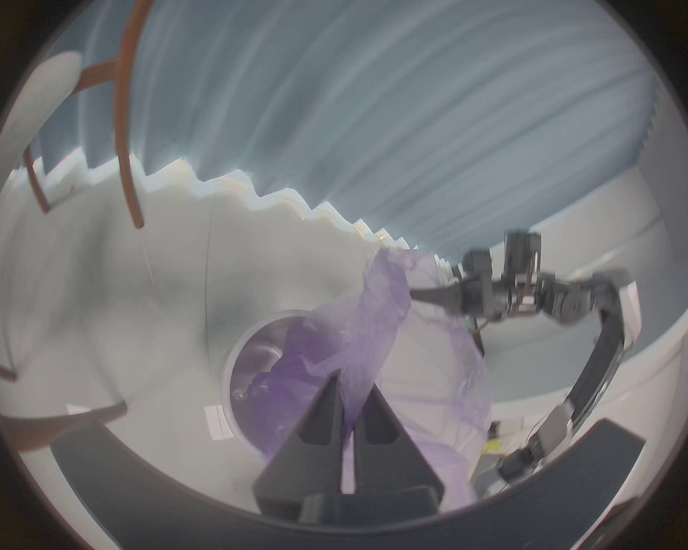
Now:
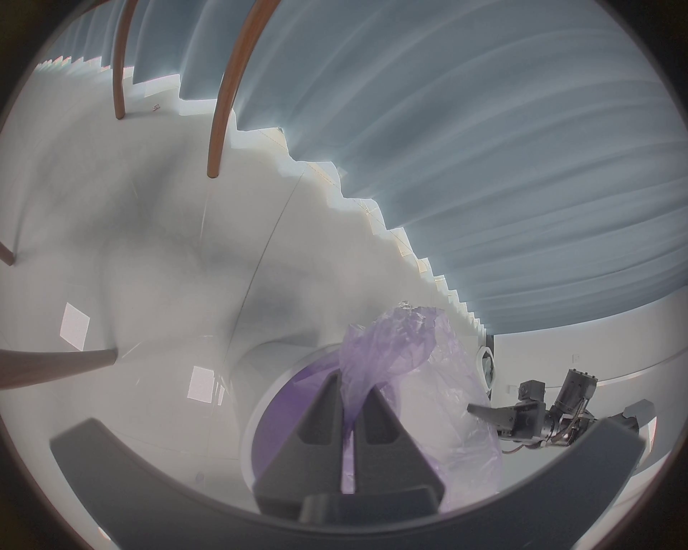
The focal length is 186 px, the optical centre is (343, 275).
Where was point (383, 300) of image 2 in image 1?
[331, 271]
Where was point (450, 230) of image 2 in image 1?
[369, 187]
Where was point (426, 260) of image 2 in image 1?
[361, 222]
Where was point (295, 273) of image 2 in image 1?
[240, 278]
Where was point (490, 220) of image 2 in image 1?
[401, 166]
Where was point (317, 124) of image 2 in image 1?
[209, 144]
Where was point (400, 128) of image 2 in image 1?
[283, 117]
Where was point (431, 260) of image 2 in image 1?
[366, 220]
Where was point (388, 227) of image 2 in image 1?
[312, 206]
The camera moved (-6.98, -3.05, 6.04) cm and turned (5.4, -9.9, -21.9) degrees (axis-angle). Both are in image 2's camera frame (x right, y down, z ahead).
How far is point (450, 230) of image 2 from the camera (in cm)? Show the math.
Match in image 1: (369, 187)
Lens distortion: too large to triangulate
Estimated depth ≈ 64.9 cm
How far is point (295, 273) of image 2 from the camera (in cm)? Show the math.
Match in image 1: (240, 278)
Lens distortion: too large to triangulate
Estimated depth ≈ 44.8 cm
